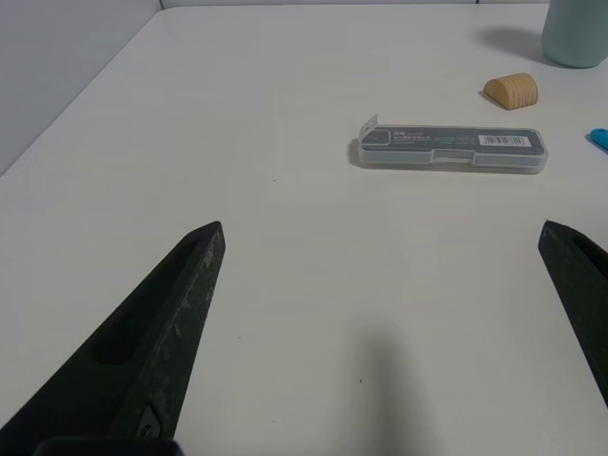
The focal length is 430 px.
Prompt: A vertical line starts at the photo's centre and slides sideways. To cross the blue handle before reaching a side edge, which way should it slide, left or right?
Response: right

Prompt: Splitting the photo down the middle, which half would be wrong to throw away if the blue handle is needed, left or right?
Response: right

